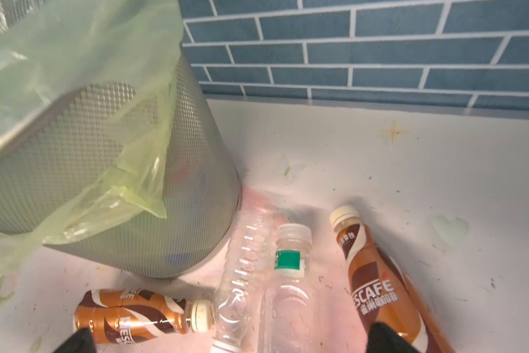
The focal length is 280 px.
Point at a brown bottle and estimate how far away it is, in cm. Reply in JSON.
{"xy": [388, 301], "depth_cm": 24.5}
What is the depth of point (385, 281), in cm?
25.6
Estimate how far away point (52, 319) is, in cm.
42.0
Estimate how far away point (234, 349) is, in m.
0.288
